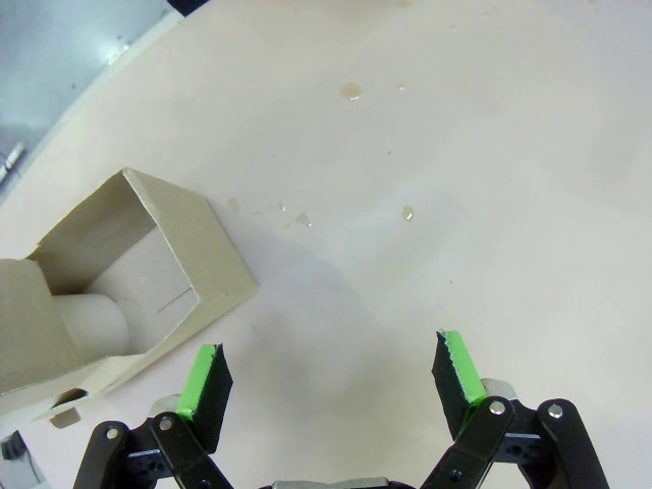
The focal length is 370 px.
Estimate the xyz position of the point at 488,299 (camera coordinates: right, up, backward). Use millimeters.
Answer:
(109, -33, -230)

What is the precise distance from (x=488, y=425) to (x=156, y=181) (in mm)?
190

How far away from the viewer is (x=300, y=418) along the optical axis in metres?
0.241

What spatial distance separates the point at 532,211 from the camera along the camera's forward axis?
22.9 cm

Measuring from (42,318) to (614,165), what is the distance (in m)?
0.391

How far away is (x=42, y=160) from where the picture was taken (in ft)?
0.944

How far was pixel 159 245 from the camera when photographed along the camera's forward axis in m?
0.261

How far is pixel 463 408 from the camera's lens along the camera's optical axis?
0.105 m

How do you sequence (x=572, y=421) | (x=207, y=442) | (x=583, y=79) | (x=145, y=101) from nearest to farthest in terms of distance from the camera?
(x=572, y=421) → (x=207, y=442) → (x=583, y=79) → (x=145, y=101)

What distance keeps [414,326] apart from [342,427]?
3.40 inches

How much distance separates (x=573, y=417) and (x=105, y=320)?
283mm

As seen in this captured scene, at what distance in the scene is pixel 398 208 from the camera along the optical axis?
0.792 feet

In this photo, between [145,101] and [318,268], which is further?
[145,101]

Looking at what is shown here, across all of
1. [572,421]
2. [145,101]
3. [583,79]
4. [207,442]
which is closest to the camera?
[572,421]

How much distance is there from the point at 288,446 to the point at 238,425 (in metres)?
0.040

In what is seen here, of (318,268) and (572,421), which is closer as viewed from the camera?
(572,421)

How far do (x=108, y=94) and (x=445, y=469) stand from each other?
0.366 meters

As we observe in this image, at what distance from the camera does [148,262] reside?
0.262 m

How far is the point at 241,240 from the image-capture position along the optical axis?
0.833 feet

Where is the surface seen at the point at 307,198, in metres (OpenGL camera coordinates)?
(-0.013, 0.035, -0.250)

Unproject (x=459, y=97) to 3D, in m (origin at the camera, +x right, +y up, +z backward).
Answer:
(0.097, 0.110, -0.240)

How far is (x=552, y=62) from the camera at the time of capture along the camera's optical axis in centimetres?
23.1

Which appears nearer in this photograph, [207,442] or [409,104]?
[207,442]
